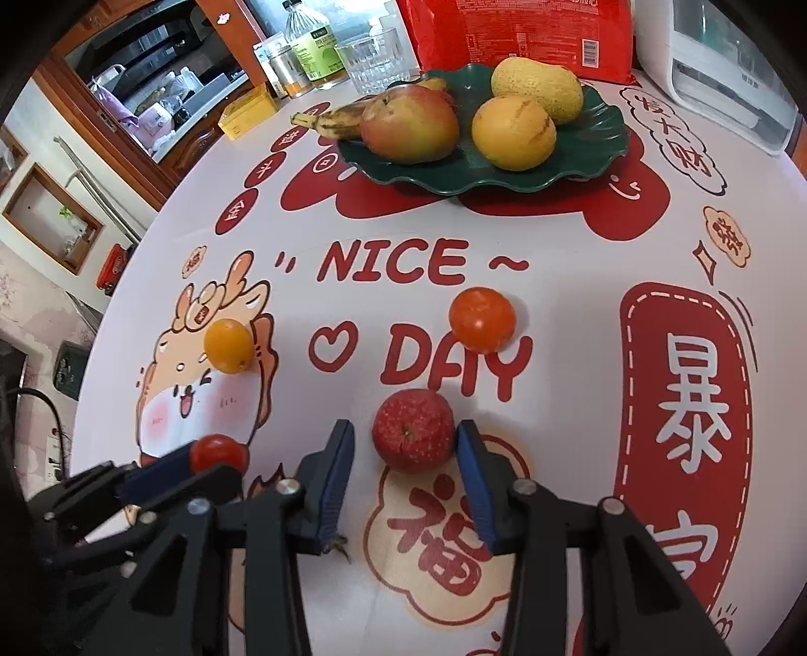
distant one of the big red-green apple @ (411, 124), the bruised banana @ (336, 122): The bruised banana.
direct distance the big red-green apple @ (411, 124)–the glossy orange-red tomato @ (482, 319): 13.1 cm.
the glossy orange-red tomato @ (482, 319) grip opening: 3.0 cm.
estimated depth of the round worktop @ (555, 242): 14.9 cm.
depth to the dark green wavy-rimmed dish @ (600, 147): 14.7 cm.
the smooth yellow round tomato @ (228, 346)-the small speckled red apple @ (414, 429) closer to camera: The small speckled red apple.
